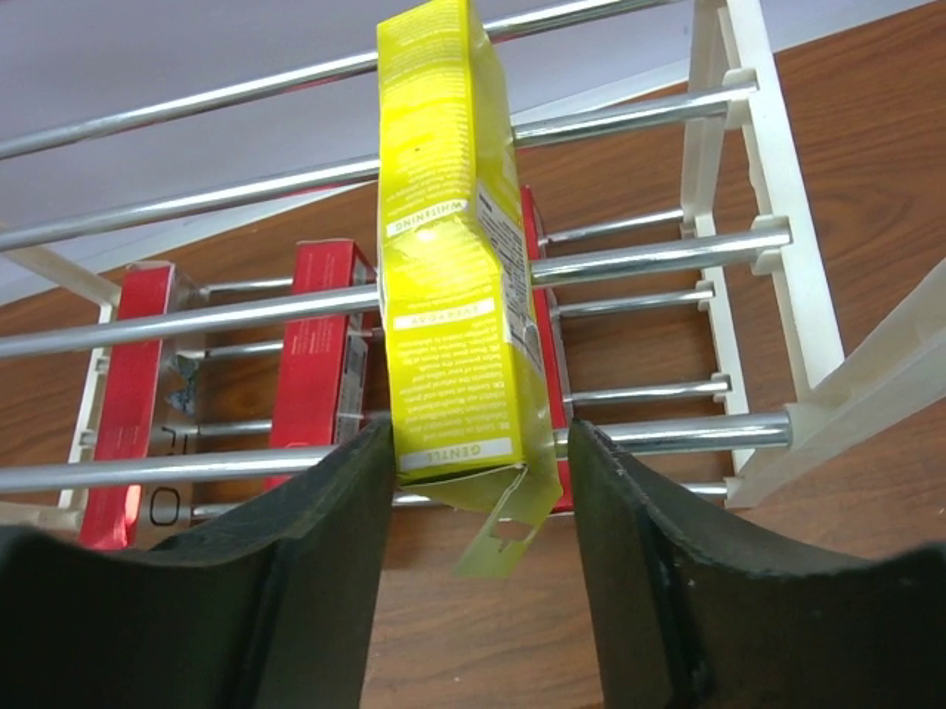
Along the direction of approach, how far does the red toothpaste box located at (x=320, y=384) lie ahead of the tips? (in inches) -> 4.8 inches.
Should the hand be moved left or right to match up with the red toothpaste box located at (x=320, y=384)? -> Left.
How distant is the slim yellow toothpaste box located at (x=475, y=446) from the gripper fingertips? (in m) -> 0.016 meters.
